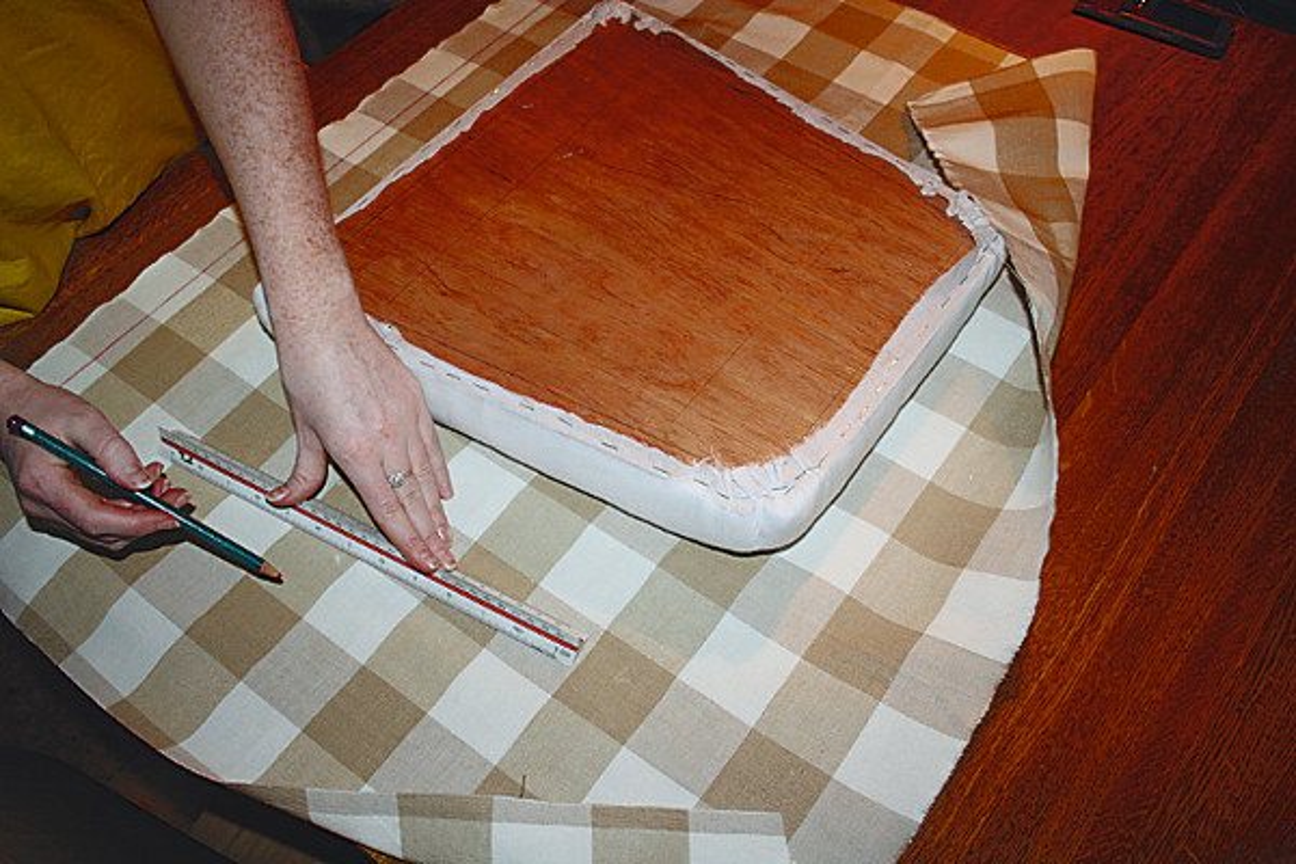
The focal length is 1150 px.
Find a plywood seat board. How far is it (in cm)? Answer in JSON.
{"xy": [653, 253], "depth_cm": 77.3}
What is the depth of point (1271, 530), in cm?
74.3
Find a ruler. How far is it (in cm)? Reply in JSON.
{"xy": [376, 551], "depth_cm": 73.4}
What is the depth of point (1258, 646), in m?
0.704
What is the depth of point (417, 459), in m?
0.732
